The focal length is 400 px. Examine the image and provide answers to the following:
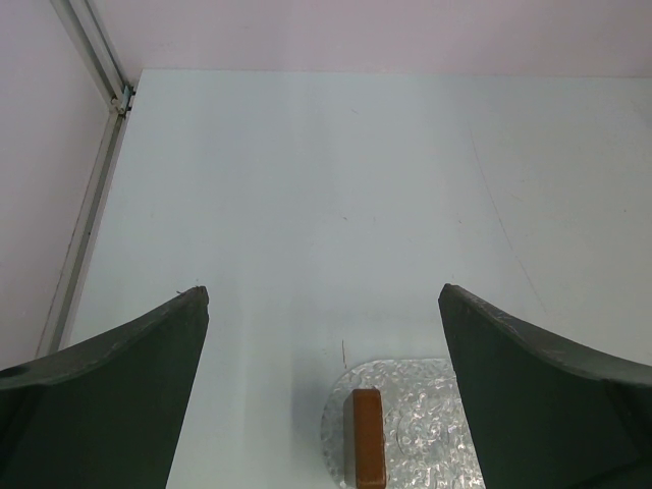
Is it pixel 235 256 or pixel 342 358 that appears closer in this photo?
pixel 342 358

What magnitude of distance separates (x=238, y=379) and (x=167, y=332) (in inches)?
9.51

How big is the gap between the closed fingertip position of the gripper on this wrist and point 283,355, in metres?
0.219

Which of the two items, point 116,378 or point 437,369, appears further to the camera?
point 437,369

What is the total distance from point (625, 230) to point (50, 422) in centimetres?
53.6

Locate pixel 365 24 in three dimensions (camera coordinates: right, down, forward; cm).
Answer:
(4.4, -27.3, 48.4)

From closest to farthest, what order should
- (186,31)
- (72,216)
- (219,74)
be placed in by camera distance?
(72,216)
(186,31)
(219,74)

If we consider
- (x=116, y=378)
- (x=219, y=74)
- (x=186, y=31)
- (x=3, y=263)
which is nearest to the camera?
(x=116, y=378)

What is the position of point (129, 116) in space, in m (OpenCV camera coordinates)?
(-0.243, -0.159, 0.481)

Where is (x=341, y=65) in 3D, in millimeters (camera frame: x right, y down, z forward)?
(17, -244, 532)

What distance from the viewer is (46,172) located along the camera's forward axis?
1.302ft

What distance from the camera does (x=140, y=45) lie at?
0.489m

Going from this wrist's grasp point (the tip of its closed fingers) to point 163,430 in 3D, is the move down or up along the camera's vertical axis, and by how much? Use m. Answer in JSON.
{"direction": "down", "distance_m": 0.034}

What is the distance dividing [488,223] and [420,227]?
3.07 inches

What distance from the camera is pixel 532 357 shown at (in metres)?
0.086

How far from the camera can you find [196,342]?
139 mm

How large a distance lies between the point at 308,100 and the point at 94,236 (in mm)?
301

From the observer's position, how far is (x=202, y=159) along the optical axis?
45.4cm

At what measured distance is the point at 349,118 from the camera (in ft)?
1.638

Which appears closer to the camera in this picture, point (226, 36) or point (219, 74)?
point (226, 36)

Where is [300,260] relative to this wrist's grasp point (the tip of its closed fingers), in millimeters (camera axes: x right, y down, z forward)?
(-27, -5, 249)

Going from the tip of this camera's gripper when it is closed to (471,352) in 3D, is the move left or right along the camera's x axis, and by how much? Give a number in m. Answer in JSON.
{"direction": "right", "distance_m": 0.046}

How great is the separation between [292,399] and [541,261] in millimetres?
289

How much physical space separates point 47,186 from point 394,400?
394 millimetres

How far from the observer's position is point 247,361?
34.7 centimetres

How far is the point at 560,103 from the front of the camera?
54.0 cm

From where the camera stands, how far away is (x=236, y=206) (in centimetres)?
42.5
